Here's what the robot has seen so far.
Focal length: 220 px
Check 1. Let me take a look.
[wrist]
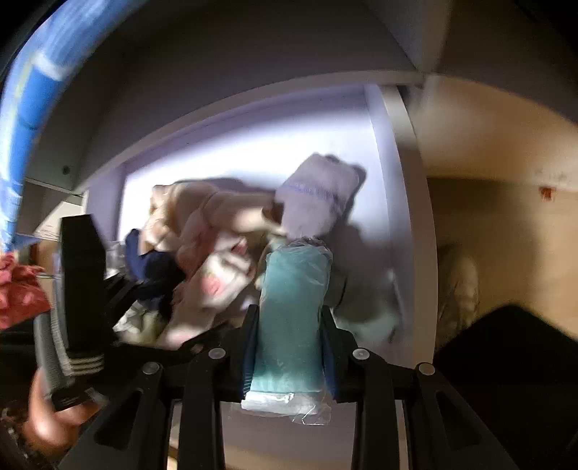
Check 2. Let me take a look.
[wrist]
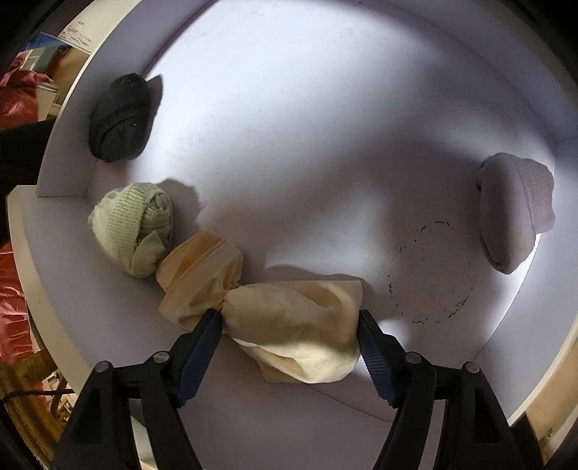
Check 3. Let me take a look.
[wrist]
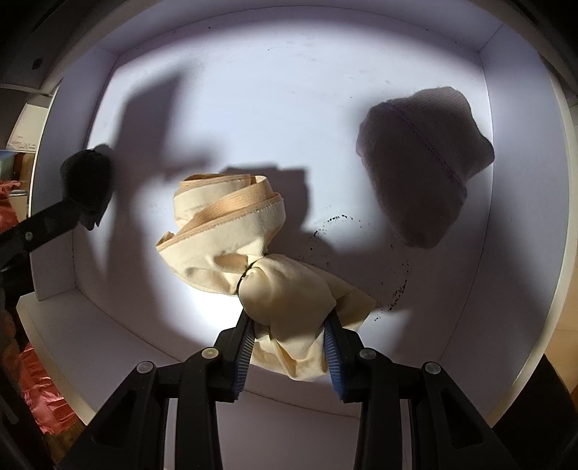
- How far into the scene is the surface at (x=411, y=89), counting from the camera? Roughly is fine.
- 11 centimetres.
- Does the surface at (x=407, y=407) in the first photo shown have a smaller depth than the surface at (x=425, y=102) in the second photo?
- Yes.
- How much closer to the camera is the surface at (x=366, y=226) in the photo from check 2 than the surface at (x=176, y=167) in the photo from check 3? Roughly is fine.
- 3 centimetres.
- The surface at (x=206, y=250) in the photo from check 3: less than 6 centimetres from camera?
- No.
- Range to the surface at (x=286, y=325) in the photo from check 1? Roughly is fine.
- 10 centimetres.
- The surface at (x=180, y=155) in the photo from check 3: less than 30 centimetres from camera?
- Yes.
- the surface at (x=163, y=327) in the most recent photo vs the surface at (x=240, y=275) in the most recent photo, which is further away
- The surface at (x=163, y=327) in the most recent photo.
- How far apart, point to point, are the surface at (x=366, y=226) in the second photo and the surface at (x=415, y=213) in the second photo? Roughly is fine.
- 3 centimetres.
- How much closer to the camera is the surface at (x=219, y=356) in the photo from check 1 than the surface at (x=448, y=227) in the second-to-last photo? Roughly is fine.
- 3 centimetres.
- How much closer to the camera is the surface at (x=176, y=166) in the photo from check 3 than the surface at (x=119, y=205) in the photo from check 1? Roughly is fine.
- 17 centimetres.
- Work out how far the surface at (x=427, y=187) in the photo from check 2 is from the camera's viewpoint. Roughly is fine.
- 11 centimetres.
